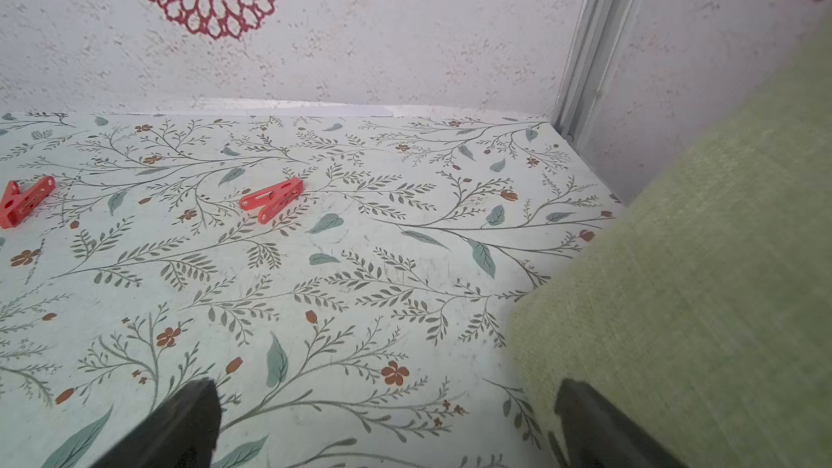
the clothespin at [276, 196] left/right from fingers (inches; use signs: + is right):
-3.9
axial distance tip to the clothespin at [276, 196] (inches):
8.9
